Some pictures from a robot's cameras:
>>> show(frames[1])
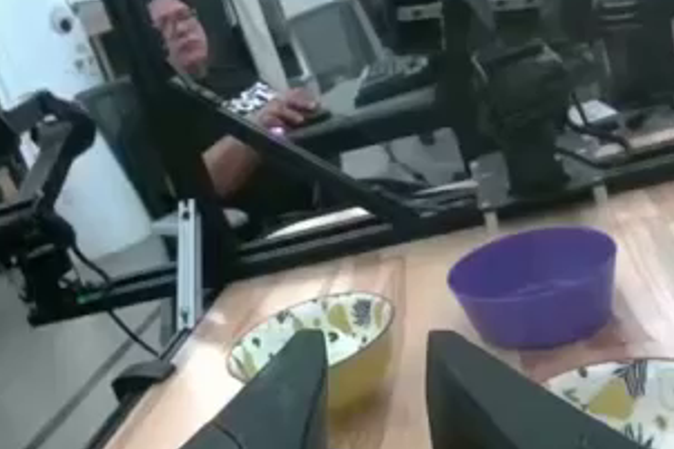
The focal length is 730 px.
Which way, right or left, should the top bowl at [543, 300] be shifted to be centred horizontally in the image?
left
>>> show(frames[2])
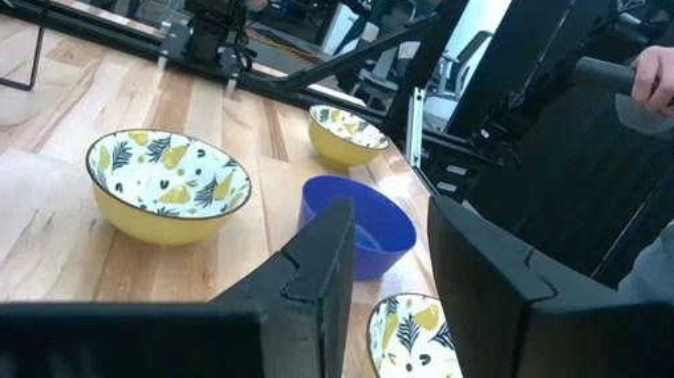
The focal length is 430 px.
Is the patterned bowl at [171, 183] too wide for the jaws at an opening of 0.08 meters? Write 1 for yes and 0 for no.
1
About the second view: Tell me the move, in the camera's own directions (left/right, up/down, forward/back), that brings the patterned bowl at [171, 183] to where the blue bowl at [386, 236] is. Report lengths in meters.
0.198 meters to the right / 0.064 meters down / 0.076 meters forward
